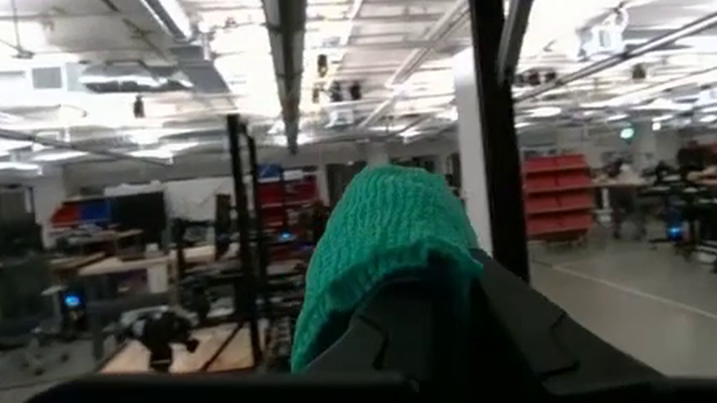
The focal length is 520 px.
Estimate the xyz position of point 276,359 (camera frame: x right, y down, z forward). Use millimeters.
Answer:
(-346, 669, 2254)

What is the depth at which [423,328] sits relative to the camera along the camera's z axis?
0.07 metres

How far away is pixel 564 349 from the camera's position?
6.3cm

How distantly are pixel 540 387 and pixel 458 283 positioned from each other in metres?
0.03

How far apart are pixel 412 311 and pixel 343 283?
0.01 meters

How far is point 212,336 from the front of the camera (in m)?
2.51

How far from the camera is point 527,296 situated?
79 mm

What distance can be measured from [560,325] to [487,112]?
22.19 inches

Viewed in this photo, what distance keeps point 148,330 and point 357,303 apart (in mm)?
2128

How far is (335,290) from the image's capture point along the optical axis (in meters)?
0.08

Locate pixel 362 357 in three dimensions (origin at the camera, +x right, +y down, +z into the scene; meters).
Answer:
(0.001, 0.019, 0.063)

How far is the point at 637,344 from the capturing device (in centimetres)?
359.2

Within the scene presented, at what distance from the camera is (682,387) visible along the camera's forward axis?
0.03 m

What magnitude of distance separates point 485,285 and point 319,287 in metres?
0.03

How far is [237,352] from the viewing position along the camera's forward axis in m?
2.24

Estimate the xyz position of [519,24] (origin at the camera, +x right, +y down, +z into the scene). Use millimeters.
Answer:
(176, -194, 549)

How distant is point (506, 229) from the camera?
602mm
